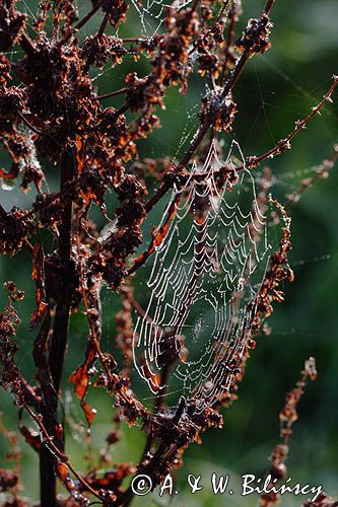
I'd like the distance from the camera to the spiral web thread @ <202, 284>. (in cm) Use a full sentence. The range from the camera to the spiral web thread @ <202, 284> is 57.8cm.
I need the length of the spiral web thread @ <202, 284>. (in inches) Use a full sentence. Along its longest axis, the spiral web thread @ <202, 284> measures 5.1in.
